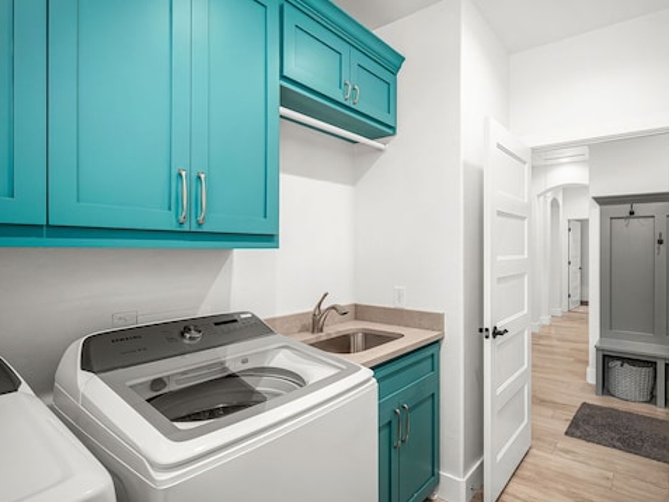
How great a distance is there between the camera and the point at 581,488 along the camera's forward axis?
2054 mm

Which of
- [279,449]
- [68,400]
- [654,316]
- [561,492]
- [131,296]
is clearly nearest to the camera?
[279,449]

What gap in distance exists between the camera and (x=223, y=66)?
1.46 m

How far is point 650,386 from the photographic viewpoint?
317 cm

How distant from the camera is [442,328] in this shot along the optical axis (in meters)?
2.09

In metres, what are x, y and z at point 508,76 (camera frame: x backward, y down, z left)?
(-2.59, -1.22, -1.23)

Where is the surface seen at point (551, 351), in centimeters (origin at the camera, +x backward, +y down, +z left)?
(-484, 134, -291)

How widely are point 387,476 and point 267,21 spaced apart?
6.58 feet

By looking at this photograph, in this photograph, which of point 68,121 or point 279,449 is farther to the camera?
point 68,121

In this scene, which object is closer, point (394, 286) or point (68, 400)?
point (68, 400)

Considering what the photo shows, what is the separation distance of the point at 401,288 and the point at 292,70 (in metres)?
1.30

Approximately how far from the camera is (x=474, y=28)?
2132 mm

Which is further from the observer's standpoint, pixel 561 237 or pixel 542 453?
pixel 561 237

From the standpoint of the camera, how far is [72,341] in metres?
1.44

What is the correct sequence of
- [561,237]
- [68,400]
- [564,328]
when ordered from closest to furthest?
[68,400] < [564,328] < [561,237]

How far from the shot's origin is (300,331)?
7.12 feet

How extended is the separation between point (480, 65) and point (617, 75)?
855 millimetres

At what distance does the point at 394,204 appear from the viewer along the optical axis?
2.32m

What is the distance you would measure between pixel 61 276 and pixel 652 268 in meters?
4.54

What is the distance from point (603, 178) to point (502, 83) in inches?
77.1

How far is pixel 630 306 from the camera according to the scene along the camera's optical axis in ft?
11.7

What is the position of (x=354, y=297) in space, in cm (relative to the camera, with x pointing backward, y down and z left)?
(-253, 31, -14)

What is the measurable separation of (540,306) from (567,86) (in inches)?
198
